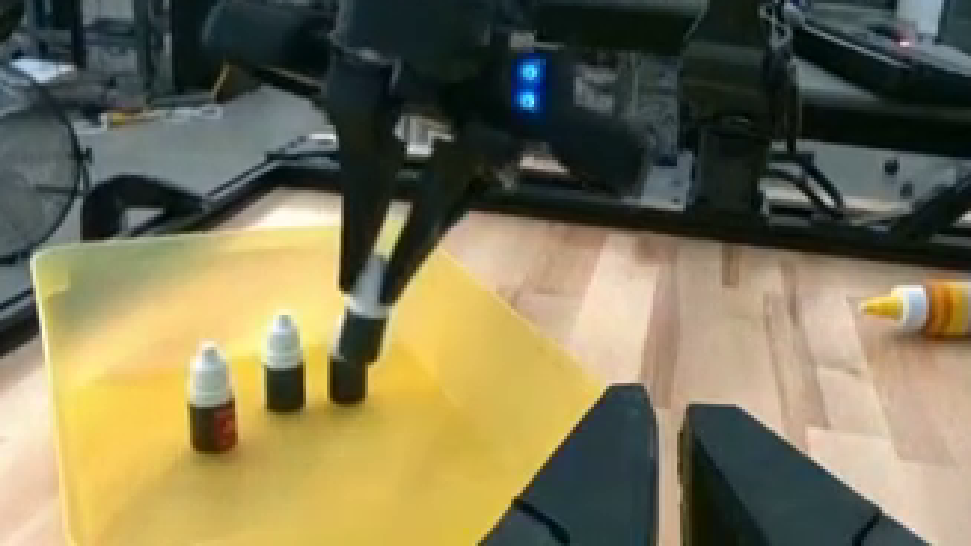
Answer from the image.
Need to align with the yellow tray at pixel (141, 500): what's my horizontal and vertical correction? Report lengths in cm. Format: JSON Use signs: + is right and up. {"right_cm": -20.6, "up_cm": -18.3}
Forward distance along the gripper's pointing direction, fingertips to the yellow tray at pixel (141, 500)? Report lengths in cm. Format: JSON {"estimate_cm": 25.9}
